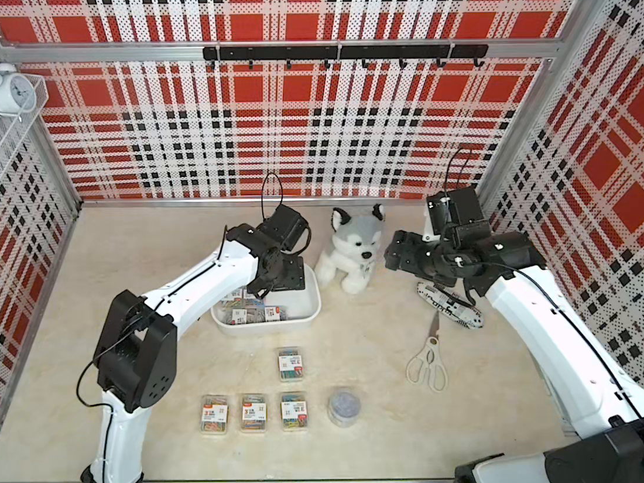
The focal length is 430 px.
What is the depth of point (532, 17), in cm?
88.4
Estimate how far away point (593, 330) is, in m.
0.865
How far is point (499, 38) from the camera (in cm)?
91.8
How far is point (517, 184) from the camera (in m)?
1.116
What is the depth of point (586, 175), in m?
0.883
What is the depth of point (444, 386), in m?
0.888
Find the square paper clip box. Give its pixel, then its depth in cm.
(294, 407), 84.4 cm
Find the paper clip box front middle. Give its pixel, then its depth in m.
(216, 407), 0.847 m
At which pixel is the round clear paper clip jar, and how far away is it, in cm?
(343, 407), 84.2 cm
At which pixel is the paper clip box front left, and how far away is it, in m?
(254, 406), 0.846 m
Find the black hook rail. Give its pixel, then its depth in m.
(364, 54), 0.912 m
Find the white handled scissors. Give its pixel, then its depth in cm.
(430, 362), 92.3 cm
